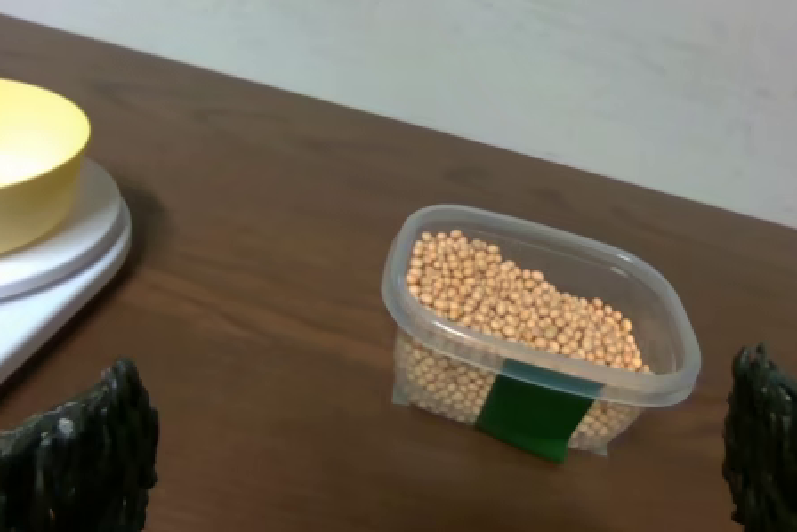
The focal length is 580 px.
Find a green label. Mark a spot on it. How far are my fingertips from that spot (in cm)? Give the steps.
Where the fingertips would meet: at (429, 428), depth ≈ 9.5 cm
Green label: at (532, 413), depth ≈ 27.8 cm
Ahead = object depth - fingertip depth = 27.8 - 9.5 = 18.3 cm
Right of the fingertips ≈ 4.9 cm
Down from the fingertips ≈ 6.1 cm
Straight-line distance = √(ahead² + right² + down²) = √(18.3² + 4.9² + 6.1²) = 19.9 cm
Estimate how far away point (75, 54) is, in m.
0.590
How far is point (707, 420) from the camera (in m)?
0.337
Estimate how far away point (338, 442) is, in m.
0.276
